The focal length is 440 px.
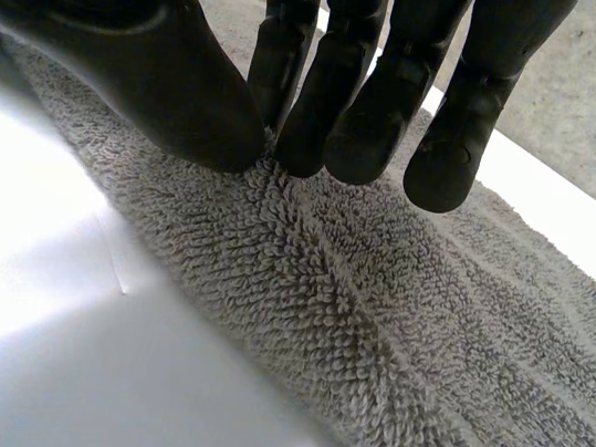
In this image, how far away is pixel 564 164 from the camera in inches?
22.83

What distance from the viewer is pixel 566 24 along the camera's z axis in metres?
0.55

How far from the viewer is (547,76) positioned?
22.53 inches

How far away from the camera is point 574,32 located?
545 millimetres

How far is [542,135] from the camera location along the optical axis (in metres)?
0.59

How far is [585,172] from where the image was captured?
0.57m
